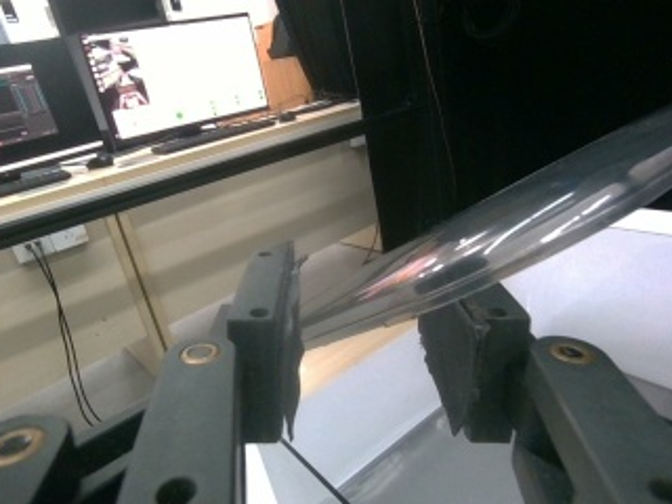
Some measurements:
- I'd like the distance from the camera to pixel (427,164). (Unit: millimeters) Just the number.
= 1429
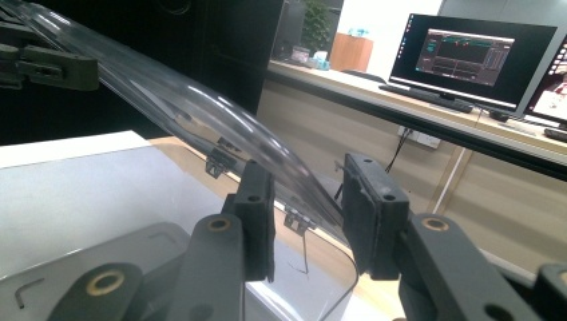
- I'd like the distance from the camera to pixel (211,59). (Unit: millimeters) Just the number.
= 1422
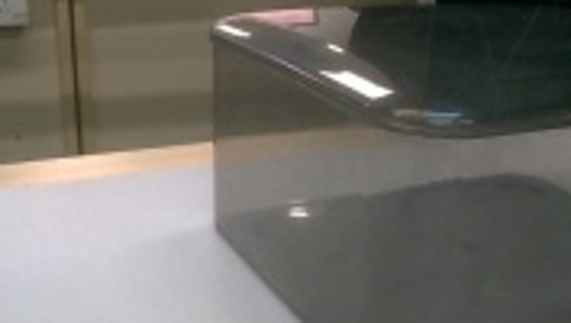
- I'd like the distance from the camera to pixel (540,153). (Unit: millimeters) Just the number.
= 229
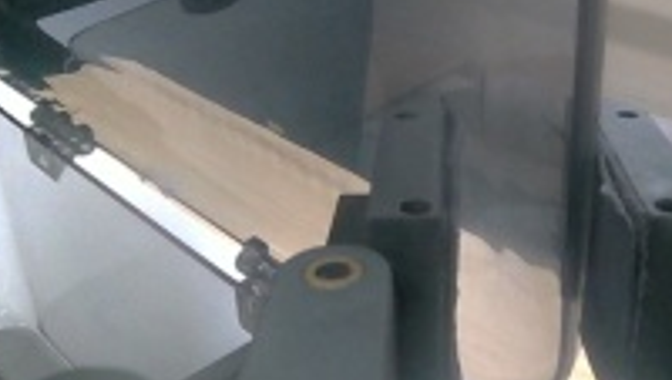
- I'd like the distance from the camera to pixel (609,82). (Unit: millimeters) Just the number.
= 1369
